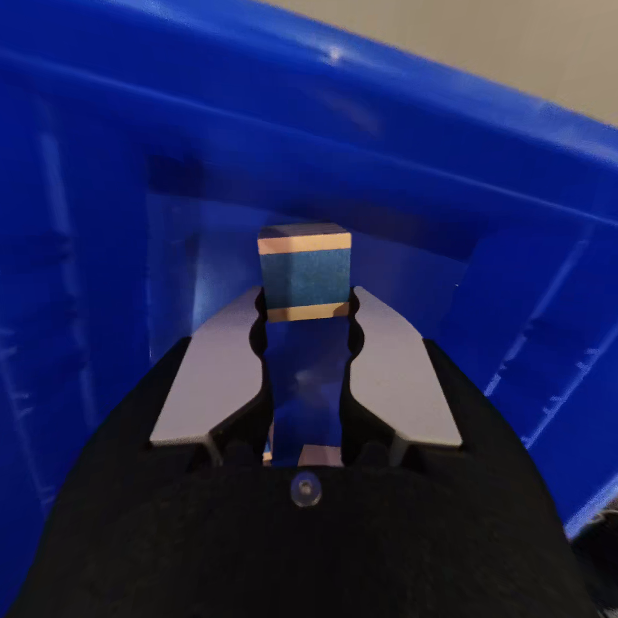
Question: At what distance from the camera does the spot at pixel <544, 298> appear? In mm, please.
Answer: 117

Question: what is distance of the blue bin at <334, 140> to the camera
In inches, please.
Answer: 2.5

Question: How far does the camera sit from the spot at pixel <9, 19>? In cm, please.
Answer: 4.0

